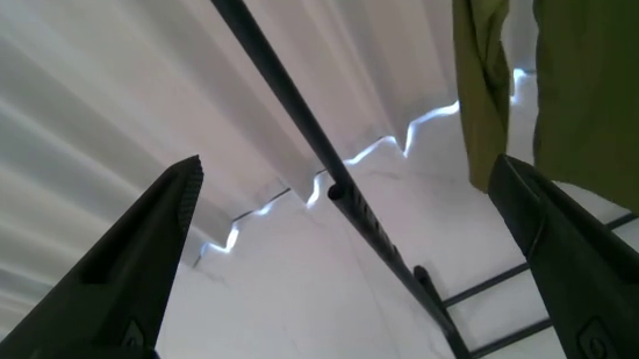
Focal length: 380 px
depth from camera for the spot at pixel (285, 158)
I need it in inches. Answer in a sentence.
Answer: Seen from the camera, the spot at pixel (285, 158) lies at a depth of 51.9 inches.
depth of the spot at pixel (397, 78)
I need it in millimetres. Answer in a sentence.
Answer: The spot at pixel (397, 78) appears at a camera distance of 1249 millimetres.
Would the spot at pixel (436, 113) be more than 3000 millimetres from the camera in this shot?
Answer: no
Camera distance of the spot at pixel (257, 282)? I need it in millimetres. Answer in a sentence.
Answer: From where the picture was taken, the spot at pixel (257, 282) is about 1306 millimetres away.
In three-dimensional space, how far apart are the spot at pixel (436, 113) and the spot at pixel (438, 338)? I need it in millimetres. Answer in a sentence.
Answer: Taking depth into account, the spot at pixel (436, 113) and the spot at pixel (438, 338) are 783 millimetres apart.
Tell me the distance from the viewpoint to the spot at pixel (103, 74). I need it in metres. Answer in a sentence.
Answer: Seen from the camera, the spot at pixel (103, 74) lies at a depth of 0.899 metres.
